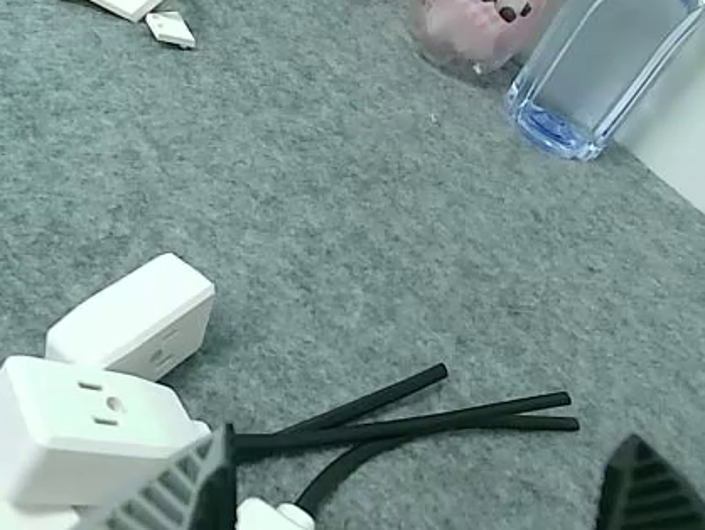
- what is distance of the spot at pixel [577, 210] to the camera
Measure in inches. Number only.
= 12.7
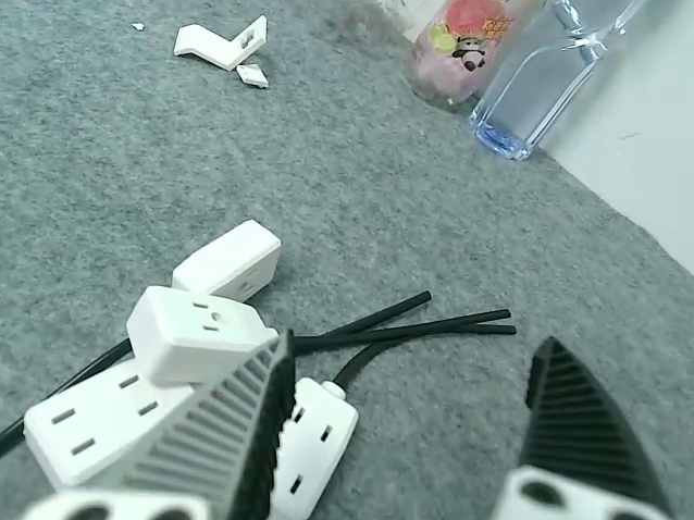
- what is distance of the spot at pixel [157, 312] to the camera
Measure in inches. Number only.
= 5.7
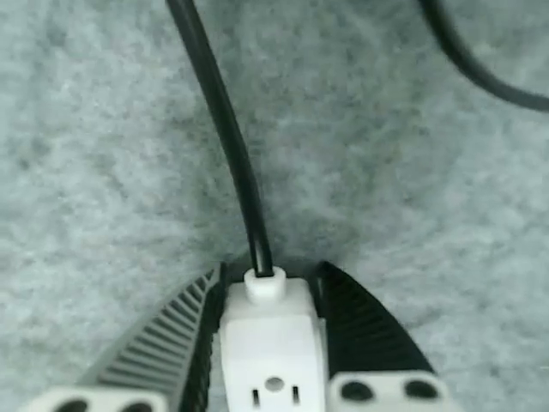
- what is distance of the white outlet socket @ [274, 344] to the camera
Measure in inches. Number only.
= 4.0
